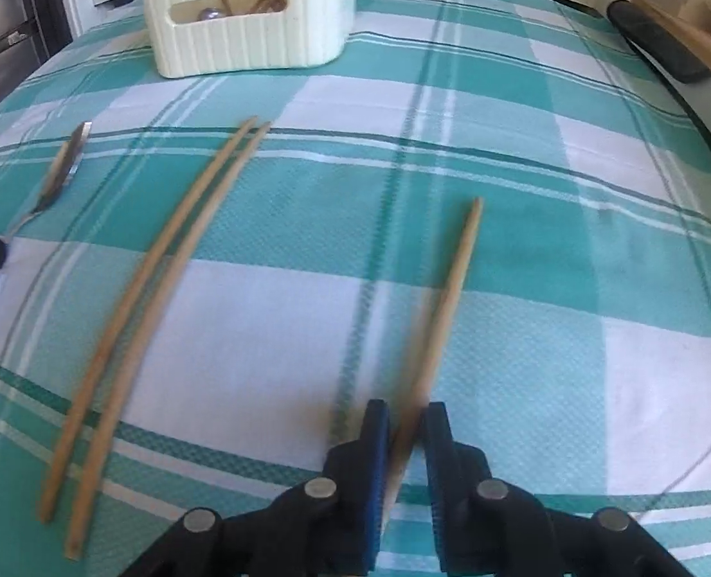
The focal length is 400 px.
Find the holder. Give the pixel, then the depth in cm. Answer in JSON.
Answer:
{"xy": [249, 11], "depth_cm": 22.7}

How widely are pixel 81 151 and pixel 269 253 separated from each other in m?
0.194

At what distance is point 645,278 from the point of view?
0.155 m

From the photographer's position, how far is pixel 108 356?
0.136 metres

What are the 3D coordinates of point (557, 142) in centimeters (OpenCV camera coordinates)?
(12.5, -9.5, 21.5)

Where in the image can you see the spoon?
(67, 157)

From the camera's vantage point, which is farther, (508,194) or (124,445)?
(508,194)

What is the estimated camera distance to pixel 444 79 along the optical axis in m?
0.256

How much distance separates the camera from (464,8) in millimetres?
380

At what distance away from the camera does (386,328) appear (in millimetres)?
144

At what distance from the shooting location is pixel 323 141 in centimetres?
20.9

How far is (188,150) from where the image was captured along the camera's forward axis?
0.210 m

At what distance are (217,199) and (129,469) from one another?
12.5cm

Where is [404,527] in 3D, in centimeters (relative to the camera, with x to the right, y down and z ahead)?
(1.3, 7.3, 10.5)

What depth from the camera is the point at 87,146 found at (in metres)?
0.226

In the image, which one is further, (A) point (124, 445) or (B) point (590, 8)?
(B) point (590, 8)

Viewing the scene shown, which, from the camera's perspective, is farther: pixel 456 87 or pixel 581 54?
pixel 581 54

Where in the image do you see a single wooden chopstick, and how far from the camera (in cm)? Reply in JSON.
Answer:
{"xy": [450, 288], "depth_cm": 15.2}

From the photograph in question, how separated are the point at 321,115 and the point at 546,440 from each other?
8.27 inches

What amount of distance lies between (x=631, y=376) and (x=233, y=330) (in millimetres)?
159
